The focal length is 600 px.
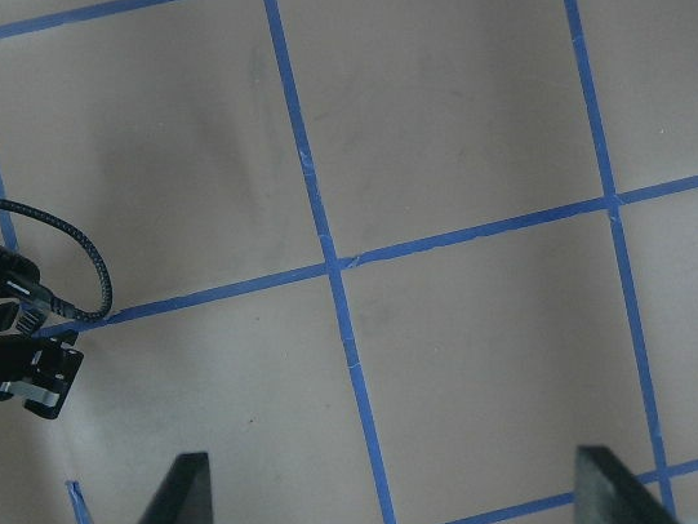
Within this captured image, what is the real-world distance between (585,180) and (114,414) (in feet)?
1.417

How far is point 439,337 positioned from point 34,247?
1.101ft

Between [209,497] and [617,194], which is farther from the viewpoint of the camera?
[617,194]

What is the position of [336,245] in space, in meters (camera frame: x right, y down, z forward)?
(-0.011, -0.013, 0.490)

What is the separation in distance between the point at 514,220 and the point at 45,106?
0.387 metres

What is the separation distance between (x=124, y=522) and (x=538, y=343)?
374 millimetres

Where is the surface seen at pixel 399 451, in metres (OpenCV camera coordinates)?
(0.042, 0.158, 0.506)

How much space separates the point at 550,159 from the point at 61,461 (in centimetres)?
47.1

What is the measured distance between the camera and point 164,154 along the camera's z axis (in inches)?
18.76

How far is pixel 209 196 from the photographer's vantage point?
18.94 inches

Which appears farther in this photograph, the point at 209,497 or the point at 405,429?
the point at 405,429

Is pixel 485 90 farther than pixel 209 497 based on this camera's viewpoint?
Yes

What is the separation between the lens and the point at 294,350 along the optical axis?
495mm

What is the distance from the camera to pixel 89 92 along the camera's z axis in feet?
1.540

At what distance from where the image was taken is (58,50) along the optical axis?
0.466 metres

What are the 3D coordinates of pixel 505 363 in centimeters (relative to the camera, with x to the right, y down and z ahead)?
(13.0, 8.5, 50.5)

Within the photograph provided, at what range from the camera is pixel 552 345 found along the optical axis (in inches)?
19.92

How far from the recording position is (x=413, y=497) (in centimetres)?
51.0

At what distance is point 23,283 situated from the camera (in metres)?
0.381

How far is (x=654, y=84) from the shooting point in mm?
492

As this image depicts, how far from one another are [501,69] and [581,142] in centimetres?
9.0
